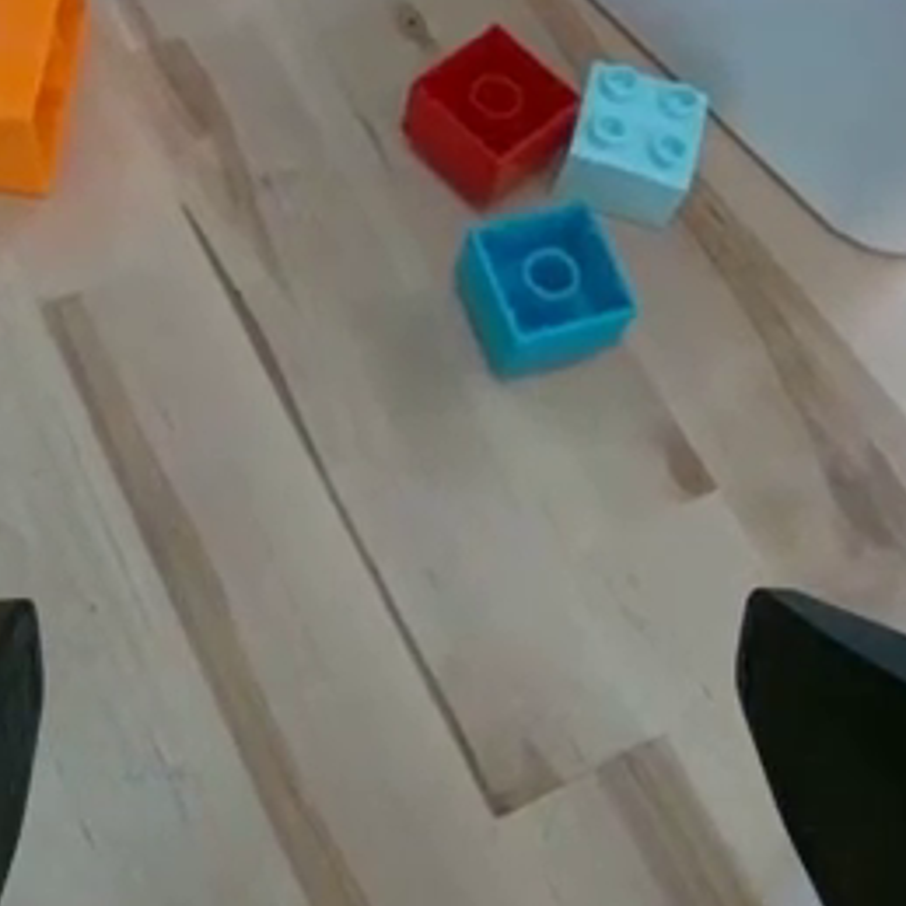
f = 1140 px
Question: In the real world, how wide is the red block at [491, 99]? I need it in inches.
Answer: The red block at [491, 99]: about 1.5 inches.

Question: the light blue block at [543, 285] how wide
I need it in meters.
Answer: Close to 0.037 meters.

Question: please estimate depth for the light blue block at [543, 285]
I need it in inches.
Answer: The depth is 10.9 inches.

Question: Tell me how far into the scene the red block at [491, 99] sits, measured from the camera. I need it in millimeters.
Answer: About 293 millimeters.

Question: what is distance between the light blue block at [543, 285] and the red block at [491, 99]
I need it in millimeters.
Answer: Looks like 54 millimeters.

